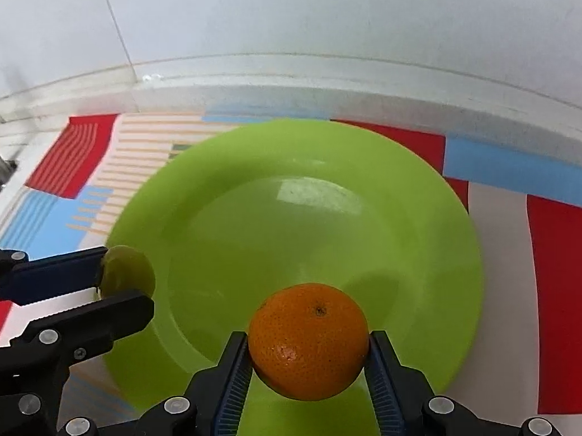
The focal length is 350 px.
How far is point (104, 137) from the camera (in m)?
0.275
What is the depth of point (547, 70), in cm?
16.9
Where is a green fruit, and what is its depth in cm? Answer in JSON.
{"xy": [127, 268], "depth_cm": 13.3}
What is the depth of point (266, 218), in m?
0.208
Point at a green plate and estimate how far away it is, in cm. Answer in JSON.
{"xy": [261, 210], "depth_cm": 21.1}
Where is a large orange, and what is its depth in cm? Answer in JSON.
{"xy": [307, 336], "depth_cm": 10.0}
